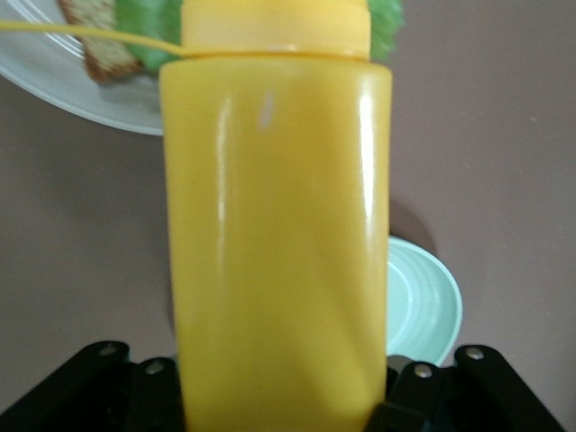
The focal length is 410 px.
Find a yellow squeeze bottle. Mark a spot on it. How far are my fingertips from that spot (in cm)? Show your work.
Where the fingertips would meet: at (300, 329), depth: about 16.4 cm
Yellow squeeze bottle: at (277, 111), depth: about 6.9 cm
Forward = object depth - fingertip depth = 6.9 - 16.4 = -9.5 cm
Right of the fingertips: about 0.2 cm
Down from the fingertips: about -7.2 cm
Total distance = sqrt(forward^2 + right^2 + down^2) = sqrt((-9.5)^2 + 0.2^2 + (-7.2)^2) = 11.9 cm
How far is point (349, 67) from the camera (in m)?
0.073
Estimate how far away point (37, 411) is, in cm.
8.0
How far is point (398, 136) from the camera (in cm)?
24.8
